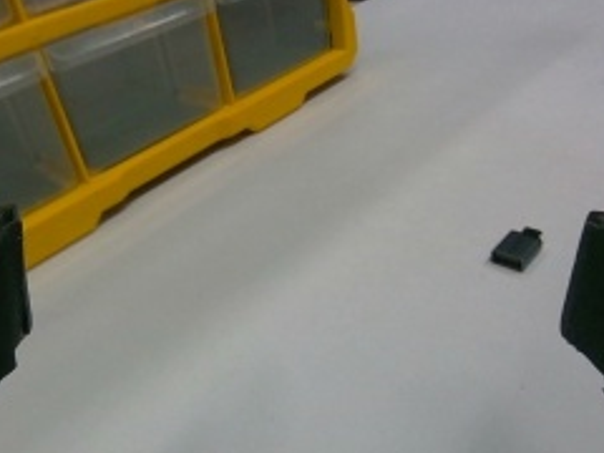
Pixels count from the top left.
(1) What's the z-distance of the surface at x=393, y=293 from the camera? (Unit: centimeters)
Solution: roughly 24.1 centimeters
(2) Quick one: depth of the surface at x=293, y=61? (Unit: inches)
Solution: roughly 16.4 inches
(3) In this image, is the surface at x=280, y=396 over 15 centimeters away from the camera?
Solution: yes
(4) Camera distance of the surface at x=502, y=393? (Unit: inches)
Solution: roughly 7.7 inches
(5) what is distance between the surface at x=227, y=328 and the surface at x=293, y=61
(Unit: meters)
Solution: roughly 0.252 meters
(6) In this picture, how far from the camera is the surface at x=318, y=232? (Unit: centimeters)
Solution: roughly 28.4 centimeters
